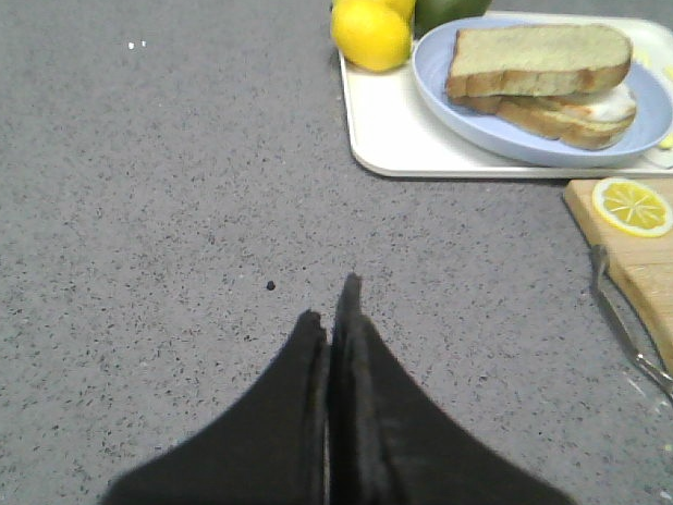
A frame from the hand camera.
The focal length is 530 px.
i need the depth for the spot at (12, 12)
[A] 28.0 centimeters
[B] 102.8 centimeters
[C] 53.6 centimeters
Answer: [C]
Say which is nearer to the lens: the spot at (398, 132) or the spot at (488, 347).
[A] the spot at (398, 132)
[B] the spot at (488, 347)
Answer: [B]
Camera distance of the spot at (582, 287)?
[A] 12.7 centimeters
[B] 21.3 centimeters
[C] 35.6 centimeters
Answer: [C]
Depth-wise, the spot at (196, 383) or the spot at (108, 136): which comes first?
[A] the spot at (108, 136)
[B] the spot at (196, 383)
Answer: [B]
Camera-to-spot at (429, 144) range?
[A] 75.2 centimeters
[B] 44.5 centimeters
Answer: [B]
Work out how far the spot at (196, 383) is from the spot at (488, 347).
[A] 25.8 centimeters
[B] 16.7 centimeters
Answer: [B]
